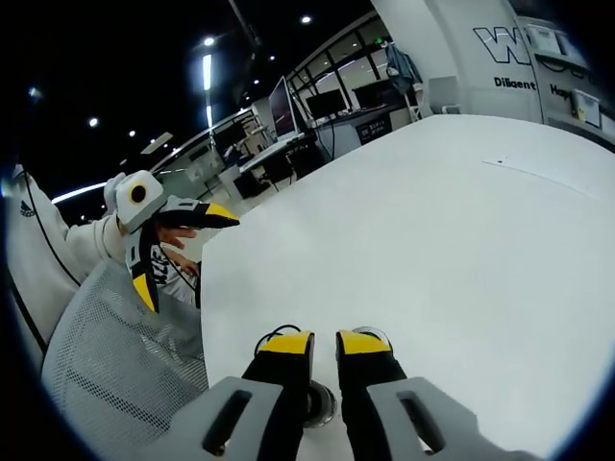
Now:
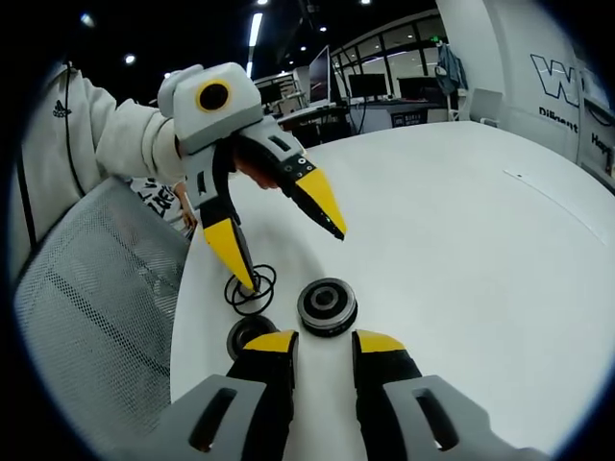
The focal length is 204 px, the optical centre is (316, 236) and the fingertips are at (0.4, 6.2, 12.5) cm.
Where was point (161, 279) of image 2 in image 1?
[176, 350]
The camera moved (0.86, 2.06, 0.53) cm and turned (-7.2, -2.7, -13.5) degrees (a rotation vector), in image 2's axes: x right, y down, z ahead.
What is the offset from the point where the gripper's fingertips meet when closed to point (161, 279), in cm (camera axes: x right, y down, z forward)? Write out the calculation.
In image 1: (176, 350)
Lens distortion: too large to triangulate
Depth by eye ≈ 21.6 cm
Right of the camera ≈ -21.2 cm
Down from the camera ≈ 6.0 cm
From the fingertips = (right, down, depth) − fingertips = (-21.2, 6.0, 21.6) − (0.4, 6.2, 12.5) = (-21.6, -0.2, 9.1) cm
Between the fingers? no
